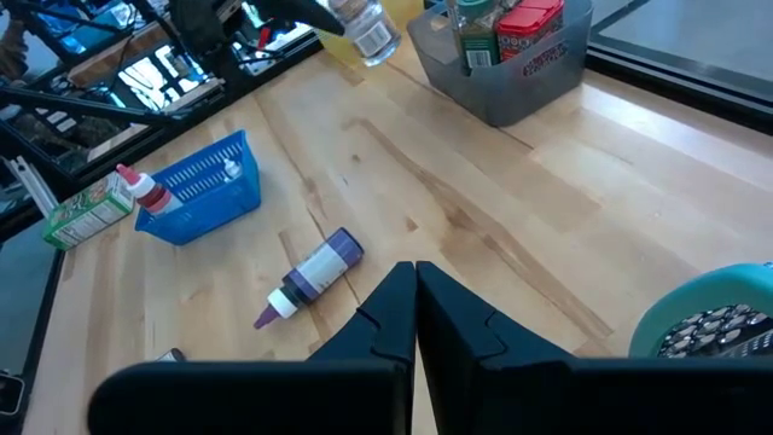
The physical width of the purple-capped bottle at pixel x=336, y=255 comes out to 3 centimeters.
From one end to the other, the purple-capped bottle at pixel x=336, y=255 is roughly 12 centimeters.
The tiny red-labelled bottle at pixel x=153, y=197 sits 45 centimeters from the camera.
